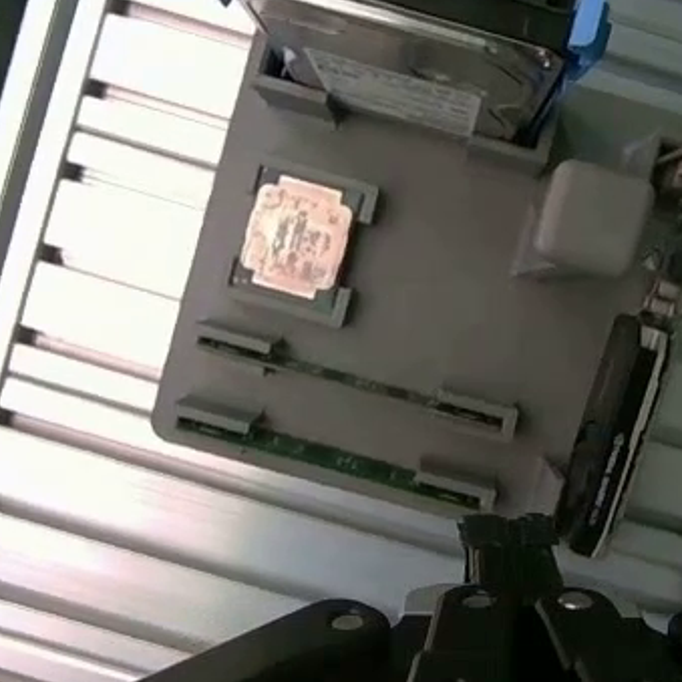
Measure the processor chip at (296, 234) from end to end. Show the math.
True size ≈ 4.9 cm
Edge pixels: (281, 290), (311, 184)
Size in pixels = √((311 − 281)² + (290 − 184)²) = 110 px
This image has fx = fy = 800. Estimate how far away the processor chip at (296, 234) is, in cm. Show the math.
Depth = focal length × true size ÷ size in pixels = 800 × 4.9 ÷ 110 = 35.6 cm
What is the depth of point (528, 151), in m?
0.327
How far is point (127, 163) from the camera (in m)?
0.369
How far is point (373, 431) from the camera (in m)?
0.362
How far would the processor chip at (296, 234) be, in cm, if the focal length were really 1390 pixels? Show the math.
Depth = focal length × true size ÷ size in pixels = 1390 × 4.9 ÷ 110 = 61.9 cm
